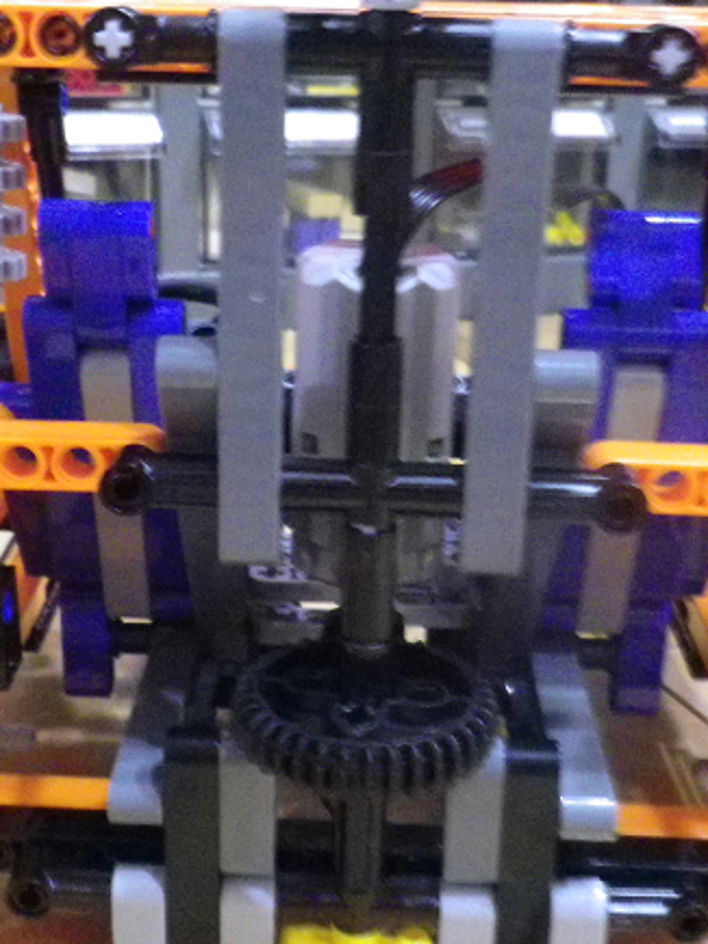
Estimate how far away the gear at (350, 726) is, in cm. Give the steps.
Edges: (233, 716), (500, 718)
True size ≈ 3.8 cm
Size in the image = √((500 − 233)² + (718 − 716)²) = 267 px
Focal length ≈ 1410 px
Depth = focal length × true size / size in the image = 1410 × 3.8 / 267 = 20.1 cm
